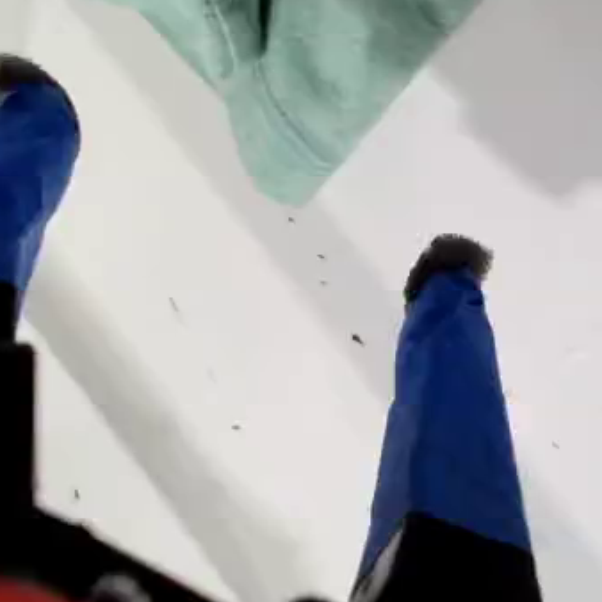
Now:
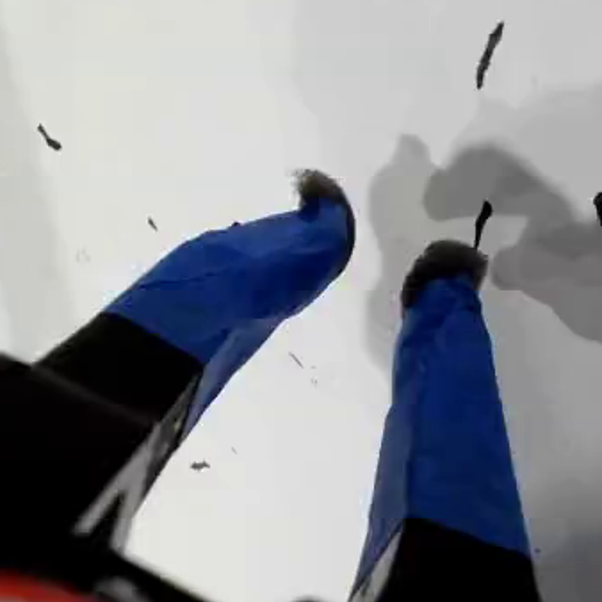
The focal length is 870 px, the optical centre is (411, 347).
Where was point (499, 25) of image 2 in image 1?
out of view
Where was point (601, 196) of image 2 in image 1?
out of view
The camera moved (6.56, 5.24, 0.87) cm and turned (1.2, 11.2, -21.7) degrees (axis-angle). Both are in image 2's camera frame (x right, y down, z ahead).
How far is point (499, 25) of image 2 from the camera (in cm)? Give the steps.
Match in image 1: out of view, so can't triangulate
Depth ≈ 16.1 cm
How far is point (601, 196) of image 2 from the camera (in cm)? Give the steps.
Match in image 1: out of view, so can't triangulate
Depth ≈ 15.9 cm
